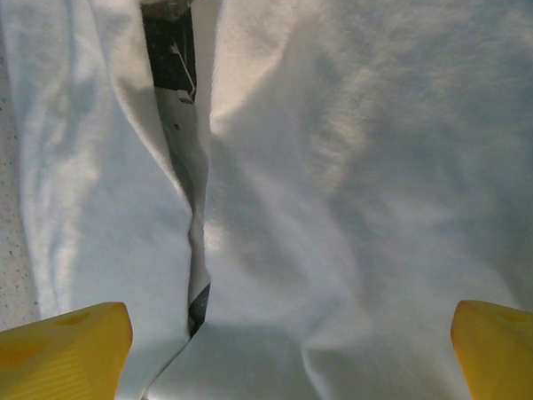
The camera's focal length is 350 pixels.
Q1. how much left or right till im lined up with the white cloth seen at column 387, row 187
Answer in centimetres. Reply in plain English.
A1. 3.4 centimetres right to line up with the white cloth seen at column 387, row 187.

Q2. In the gripper's camera frame: up or down to point at the white cloth seen at column 387, row 187? Answer in a sentence.
A2. Go up to aim at the white cloth seen at column 387, row 187.

Q3. How far does the hand have to reach forward to get level with the white cloth seen at column 387, row 187? Answer in centimetres. Tell me briefly.
A3. 4.0 centimetres along the approach axis.

